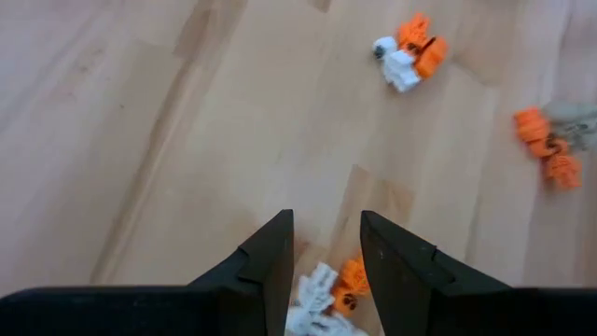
[request] How far does the camera sit from the spot at pixel (516, 15)?
[reply] around 8.7 inches
[request] Can you see whether the spot at pixel (432, 179) or the spot at pixel (187, 267) is farther from the camera?
[reply] the spot at pixel (432, 179)
[request] Which is nearest the camera out of the spot at pixel (572, 106) and the spot at pixel (36, 220)?
[reply] the spot at pixel (36, 220)
